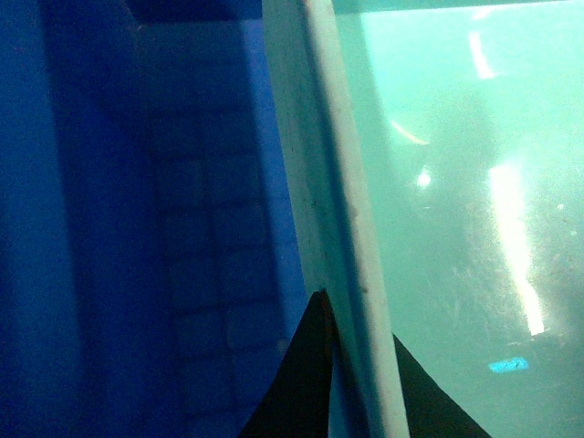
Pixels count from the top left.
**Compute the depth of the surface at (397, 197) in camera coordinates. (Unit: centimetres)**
Maybe 15.9 centimetres.

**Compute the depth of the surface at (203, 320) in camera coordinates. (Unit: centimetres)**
Maybe 20.8 centimetres.

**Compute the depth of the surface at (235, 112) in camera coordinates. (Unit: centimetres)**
Maybe 22.6 centimetres.

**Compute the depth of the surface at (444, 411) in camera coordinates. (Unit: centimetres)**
Maybe 6.2 centimetres.

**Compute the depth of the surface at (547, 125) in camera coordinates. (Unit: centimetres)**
Maybe 17.3 centimetres.

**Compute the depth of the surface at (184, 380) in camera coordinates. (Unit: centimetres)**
Maybe 20.1 centimetres.

